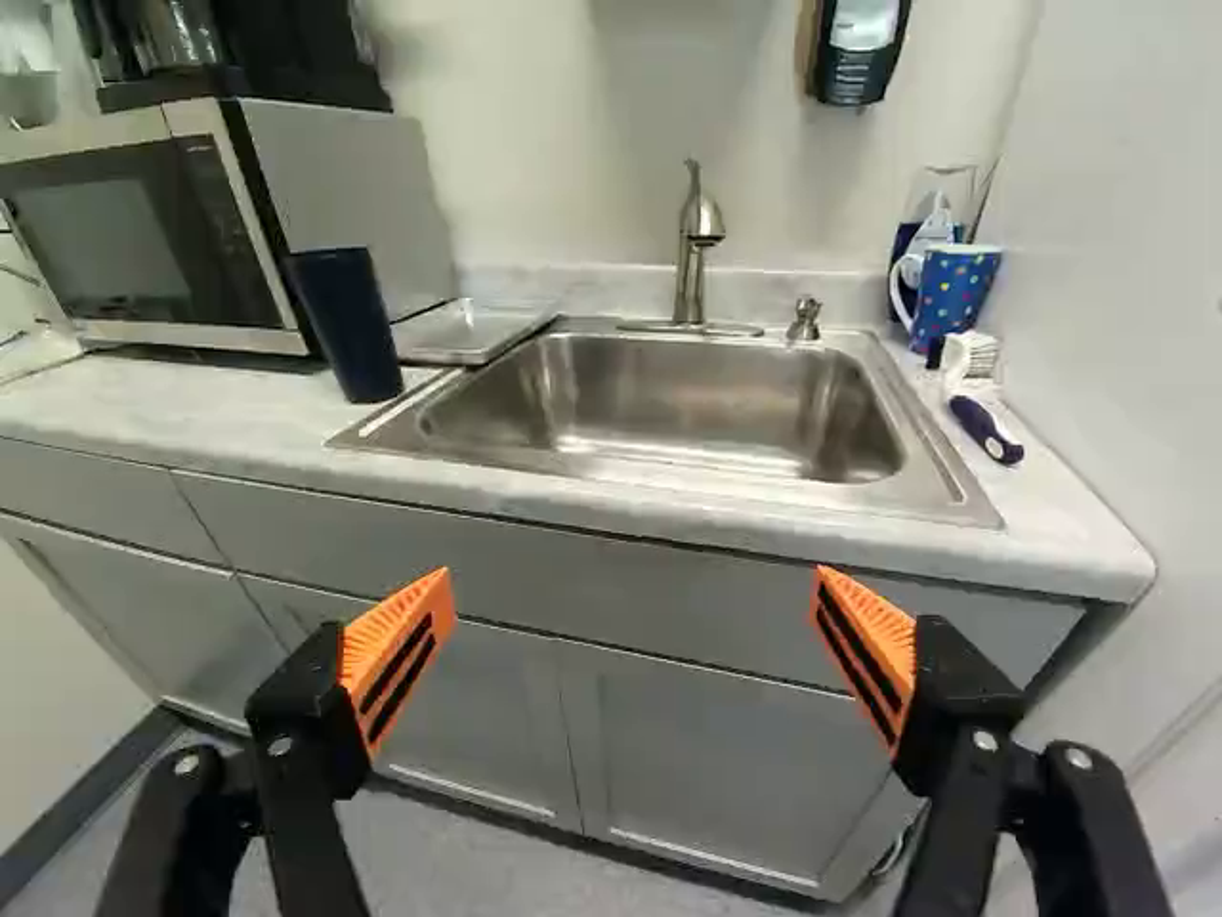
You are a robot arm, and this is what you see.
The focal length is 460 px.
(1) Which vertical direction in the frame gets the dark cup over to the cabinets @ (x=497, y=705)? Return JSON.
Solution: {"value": "down"}
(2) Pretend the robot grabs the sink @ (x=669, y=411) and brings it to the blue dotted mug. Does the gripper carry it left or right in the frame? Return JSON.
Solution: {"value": "right"}
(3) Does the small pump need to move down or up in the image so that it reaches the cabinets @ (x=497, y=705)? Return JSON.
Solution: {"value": "down"}
